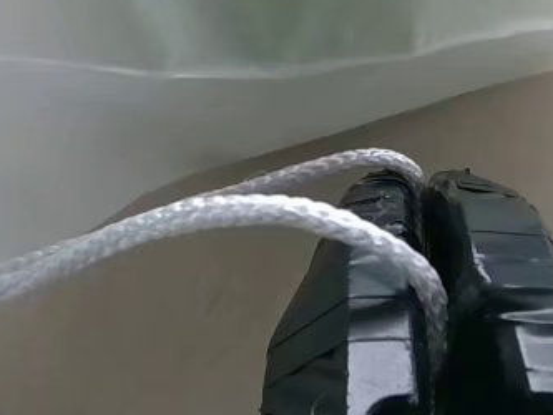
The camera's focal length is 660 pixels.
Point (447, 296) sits 6.7cm from the camera.
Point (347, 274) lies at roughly 6.5cm from the camera.
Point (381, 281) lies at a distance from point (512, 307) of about 1.3cm.
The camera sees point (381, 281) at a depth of 6.5cm.
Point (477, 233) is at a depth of 6.8cm.
